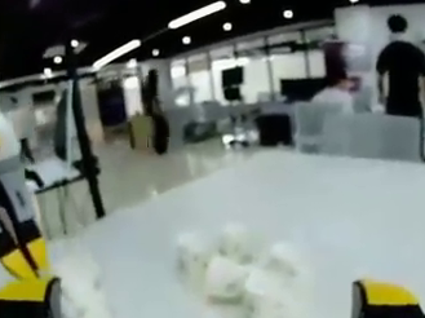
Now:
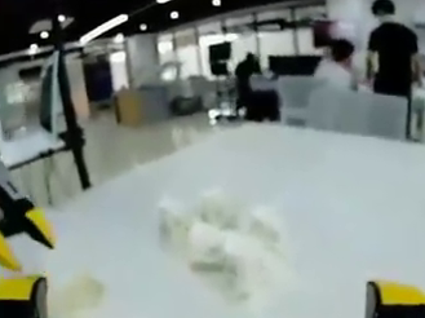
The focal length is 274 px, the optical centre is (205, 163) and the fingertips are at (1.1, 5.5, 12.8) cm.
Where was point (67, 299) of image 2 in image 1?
out of view
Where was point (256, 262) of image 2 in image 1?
[274, 299]
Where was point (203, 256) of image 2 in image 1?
[221, 292]
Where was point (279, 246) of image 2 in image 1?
[297, 280]
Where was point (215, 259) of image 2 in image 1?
[232, 294]
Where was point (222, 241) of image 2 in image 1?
[240, 276]
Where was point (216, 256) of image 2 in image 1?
[233, 291]
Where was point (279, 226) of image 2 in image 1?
[295, 261]
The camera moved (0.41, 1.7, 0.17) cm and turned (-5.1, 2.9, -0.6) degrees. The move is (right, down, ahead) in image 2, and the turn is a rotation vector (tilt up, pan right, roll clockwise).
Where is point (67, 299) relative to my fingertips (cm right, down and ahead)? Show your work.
In image 1: out of view, so can't triangulate
Estimated depth ≈ 23.7 cm
Right of the camera ≈ -14.5 cm
Down from the camera ≈ 14.3 cm
Offset = (right, down, depth) - fingertips = (-14.5, 14.3, 23.7) - (1.1, 5.5, 12.8) = (-15.6, 8.8, 10.9) cm
Would the fingertips close on that exact spot? no
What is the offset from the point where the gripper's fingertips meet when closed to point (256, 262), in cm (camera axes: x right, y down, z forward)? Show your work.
In image 1: (274, 299)
Lens distortion: too large to triangulate
Estimated depth ≈ 29.4 cm
Right of the camera ≈ 5.9 cm
Down from the camera ≈ 11.3 cm
Offset = (right, down, depth) - fingertips = (5.9, 11.3, 29.4) - (1.1, 5.5, 12.8) = (4.8, 5.8, 16.6) cm
Would the fingertips close on that exact spot? no
